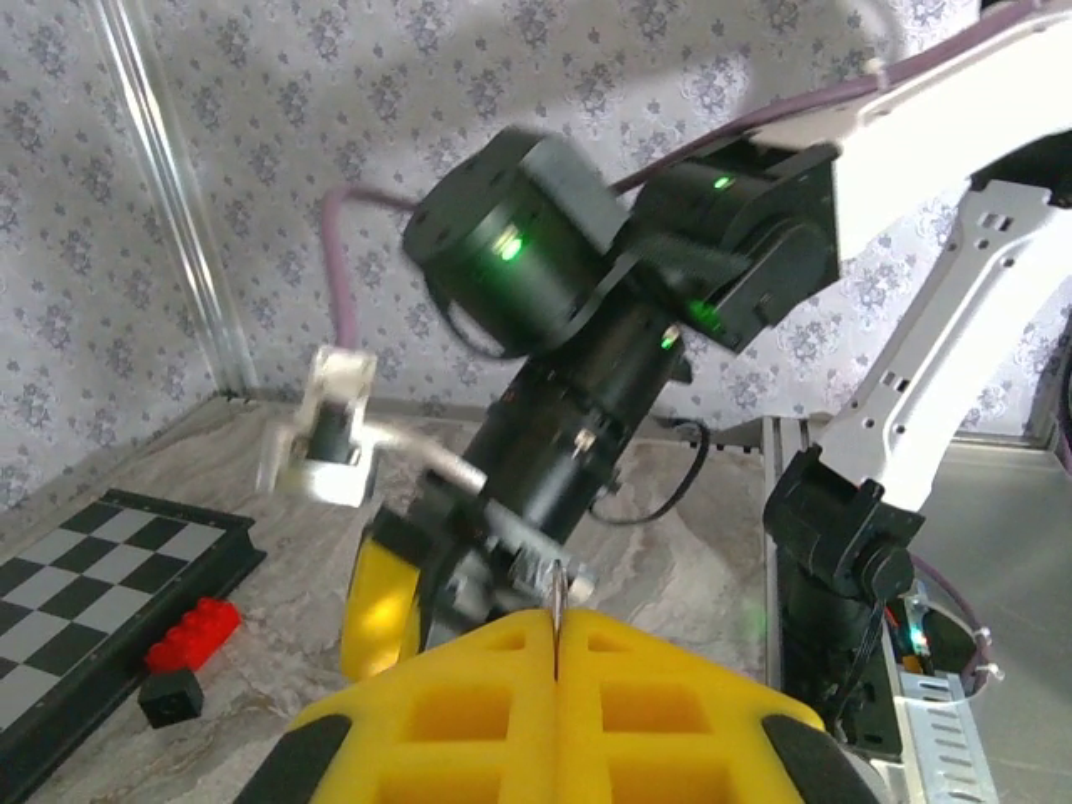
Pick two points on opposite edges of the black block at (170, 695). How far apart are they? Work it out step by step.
Physical size: about 3.4 cm
Edge pixels: (164, 673), (177, 720)
Size in pixels = sqrt((177 - 164)^2 + (720 - 673)^2) = 49 px
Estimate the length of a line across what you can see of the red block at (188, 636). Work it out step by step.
Physical size: about 3.4 cm
Edge pixels: (177, 625), (209, 655)
Size in pixels = sqrt((209 - 177)^2 + (655 - 625)^2) = 44 px
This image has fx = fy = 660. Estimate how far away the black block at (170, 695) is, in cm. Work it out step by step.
Depth = focal length * physical size / size in pixels = 660 * 3.4 / 49 = 45.8 cm
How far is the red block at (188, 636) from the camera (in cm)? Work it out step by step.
Depth = focal length * physical size / size in pixels = 660 * 3.4 / 44 = 51.0 cm
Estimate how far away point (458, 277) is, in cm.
22.3
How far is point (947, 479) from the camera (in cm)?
64.8
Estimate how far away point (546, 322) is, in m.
0.238
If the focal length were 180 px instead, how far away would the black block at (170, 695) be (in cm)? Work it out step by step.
Depth = focal length * physical size / size in pixels = 180 * 3.4 / 49 = 12.5 cm
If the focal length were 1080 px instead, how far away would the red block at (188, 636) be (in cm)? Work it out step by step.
Depth = focal length * physical size / size in pixels = 1080 * 3.4 / 44 = 83.5 cm
